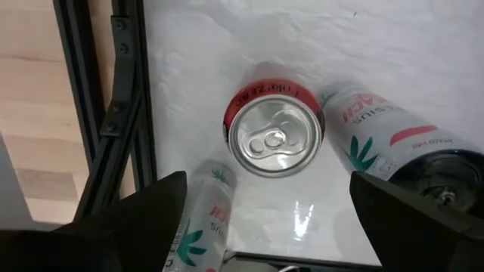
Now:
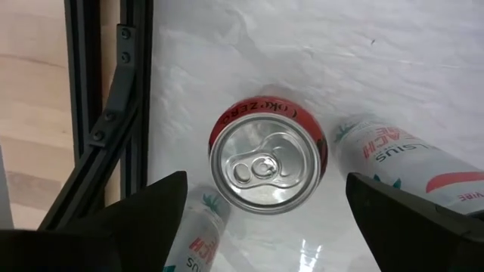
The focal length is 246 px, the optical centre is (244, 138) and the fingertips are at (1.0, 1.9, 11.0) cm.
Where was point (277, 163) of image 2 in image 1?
[285, 135]
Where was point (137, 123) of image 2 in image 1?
[142, 110]
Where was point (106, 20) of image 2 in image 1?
[94, 9]
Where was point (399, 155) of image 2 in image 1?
[371, 117]
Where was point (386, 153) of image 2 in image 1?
[361, 117]
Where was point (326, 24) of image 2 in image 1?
out of view
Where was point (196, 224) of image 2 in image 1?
[210, 195]
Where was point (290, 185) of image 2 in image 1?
[296, 152]
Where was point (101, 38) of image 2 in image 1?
[92, 28]
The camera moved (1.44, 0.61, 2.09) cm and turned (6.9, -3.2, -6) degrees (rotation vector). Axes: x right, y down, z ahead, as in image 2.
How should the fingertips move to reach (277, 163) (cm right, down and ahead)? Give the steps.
Same point in image 1: (285, 135)
Lens distortion: small
With the camera's turn undone = (285, 135) rotated by (-6.9, 3.2, 6) degrees = (298, 170)
Parallax in x = 298 − 277 = 21 px
Pixels from centre = 298 − 244 = 54 px
Depth = (focal length × move right − pixels from centre × move ahead) / parallax = (246 × 1.44 − 54 × 2.09) / 21 = (354.24 − 112.86) / 21 = 241.38 / 21 = 11.5 cm
Right of the camera = (x − centre x) × depth / focal length = (277 − 244) × 11.5 / 246 = 1.5 cm
Down from the camera = (y − centre y) × depth / focal length = (163 − 138) × 11.5 / 246 = 1.2 cm
Offset = (right, down, depth) − fingertips = (1.5, 1.2, 11.5) − (1.0, 1.9, 11.0) = (0.5, -0.7, 0.5) cm
Between the fingers? maybe
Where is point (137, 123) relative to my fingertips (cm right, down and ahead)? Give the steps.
Same point in image 1: (142, 110)
Lens distortion: small
With the camera's turn undone = (142, 110) rotated by (-6.9, 3.2, 6) degrees = (160, 130)
Parallax in x = 160 − 137 = 23 px
Pixels from centre = 160 − 244 = -84 px
Depth = (focal length × move right − pixels from centre × move ahead) / parallax = (246 × 1.44 − (-84) × 2.09) / 23 = (354.24 − (-175.56)) / 23 = 529.8 / 23 = 23.0 cm
Right of the camera = (x − centre x) × depth / focal length = (137 − 244) × 23.0 / 246 = -10.0 cm
Down from the camera = (y − centre y) × depth / focal length = (123 − 138) × 23.0 / 246 = -1.4 cm
Offset = (right, down, depth) − fingertips = (-10.0, -1.4, 23.0) − (1.0, 1.9, 11.0) = (-11.0, -3.3, 12.0) cm
Between the fingers? no
